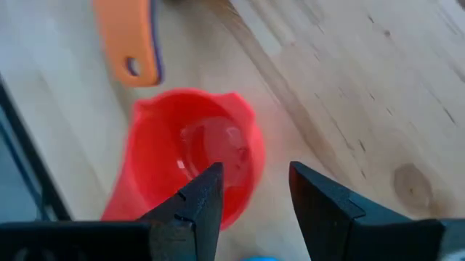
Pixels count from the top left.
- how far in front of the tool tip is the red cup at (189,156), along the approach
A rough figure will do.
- Roughly 5 cm.
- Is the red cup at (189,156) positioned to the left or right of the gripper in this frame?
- It's left for the red cup at (189,156).
